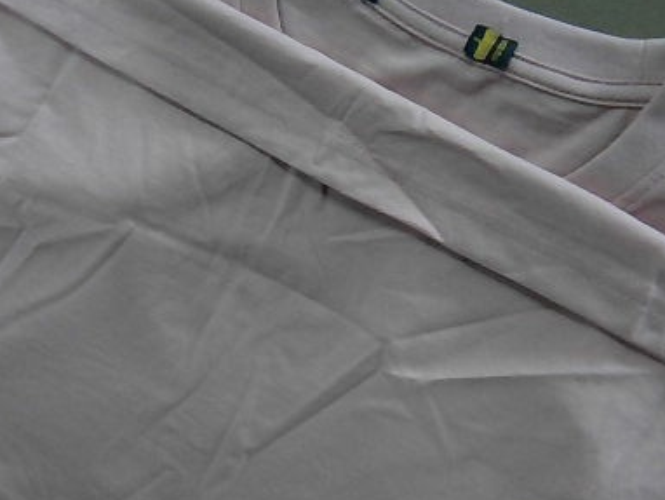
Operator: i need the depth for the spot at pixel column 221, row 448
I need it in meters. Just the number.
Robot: 0.32
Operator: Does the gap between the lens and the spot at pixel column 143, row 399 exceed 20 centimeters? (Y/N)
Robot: Y
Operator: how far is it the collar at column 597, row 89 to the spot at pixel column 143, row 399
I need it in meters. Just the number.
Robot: 0.21
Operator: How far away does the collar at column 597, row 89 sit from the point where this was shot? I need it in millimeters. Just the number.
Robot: 281
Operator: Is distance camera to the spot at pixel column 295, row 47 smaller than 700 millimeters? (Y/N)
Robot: Y
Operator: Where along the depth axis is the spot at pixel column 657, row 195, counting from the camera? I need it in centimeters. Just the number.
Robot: 28
